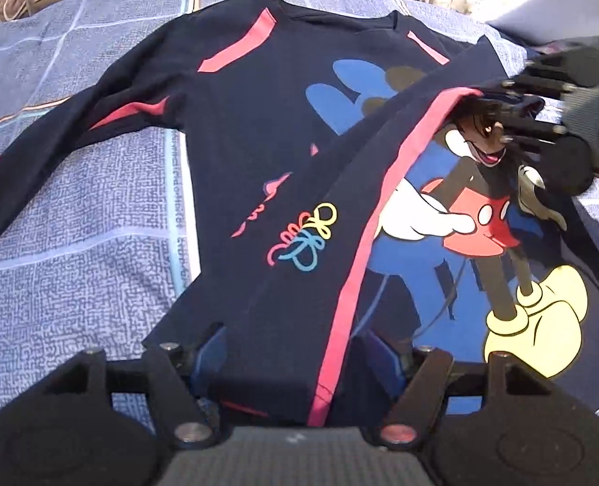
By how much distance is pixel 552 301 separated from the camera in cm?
20.7

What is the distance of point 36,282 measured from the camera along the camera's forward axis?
164 mm

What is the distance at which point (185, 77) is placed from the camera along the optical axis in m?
0.254

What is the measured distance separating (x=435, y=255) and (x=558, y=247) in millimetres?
136

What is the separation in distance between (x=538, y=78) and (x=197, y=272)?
0.276m

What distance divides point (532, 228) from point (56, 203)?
1.176 ft

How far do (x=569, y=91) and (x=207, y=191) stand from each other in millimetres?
262

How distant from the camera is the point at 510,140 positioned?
0.711 feet

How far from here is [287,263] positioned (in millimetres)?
175

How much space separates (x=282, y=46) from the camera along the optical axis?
31.0cm

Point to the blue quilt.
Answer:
(56, 237)

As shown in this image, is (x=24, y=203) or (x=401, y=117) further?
(x=401, y=117)

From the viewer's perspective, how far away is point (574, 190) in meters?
0.172

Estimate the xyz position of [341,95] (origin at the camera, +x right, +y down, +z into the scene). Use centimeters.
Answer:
(3.7, -12.7, 28.1)

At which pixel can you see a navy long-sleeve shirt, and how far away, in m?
(254, 132), 0.239 m

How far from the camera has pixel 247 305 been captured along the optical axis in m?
0.159

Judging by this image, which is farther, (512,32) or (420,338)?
(512,32)

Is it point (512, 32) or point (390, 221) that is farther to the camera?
point (512, 32)

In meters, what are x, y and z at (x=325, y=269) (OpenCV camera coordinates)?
(0.014, 0.014, 0.180)
